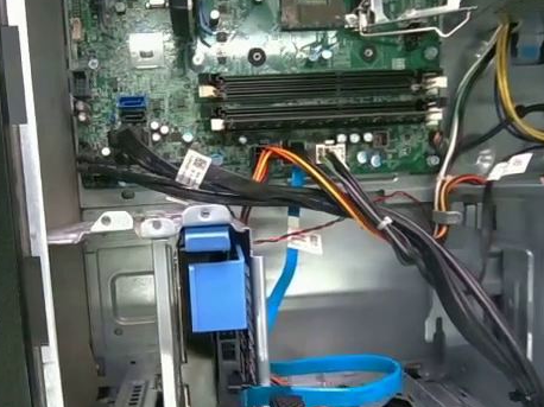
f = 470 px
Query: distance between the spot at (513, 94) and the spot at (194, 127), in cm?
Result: Roughly 23.0 cm.
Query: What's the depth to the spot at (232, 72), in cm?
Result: Roughly 31.5 cm.
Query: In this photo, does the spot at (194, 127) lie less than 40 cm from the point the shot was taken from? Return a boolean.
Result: True
